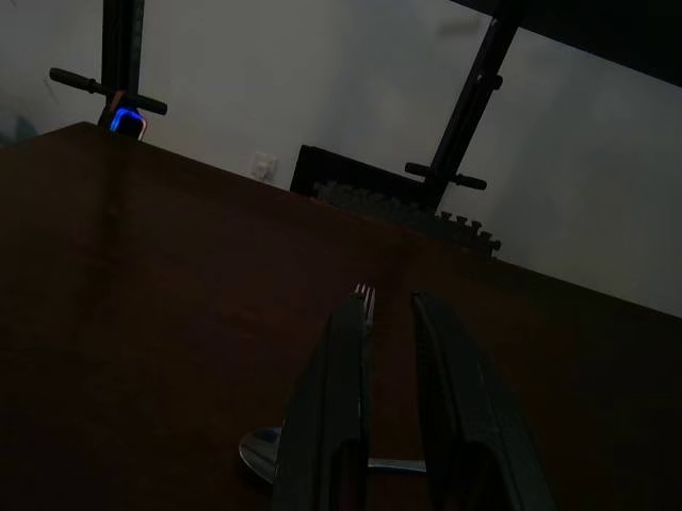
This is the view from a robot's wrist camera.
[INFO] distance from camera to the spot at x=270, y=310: 33.9 centimetres.
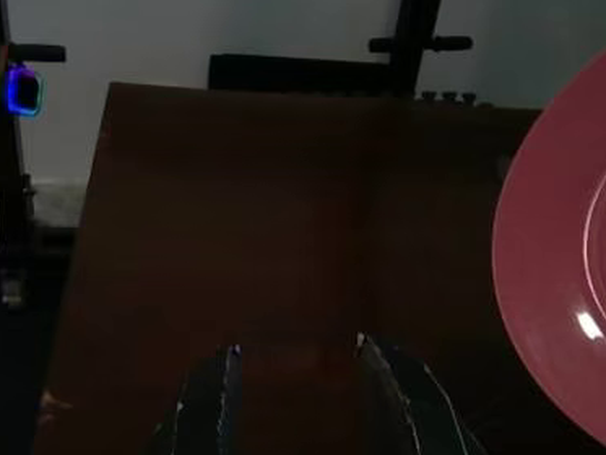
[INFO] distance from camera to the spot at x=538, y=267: 28.8 centimetres.
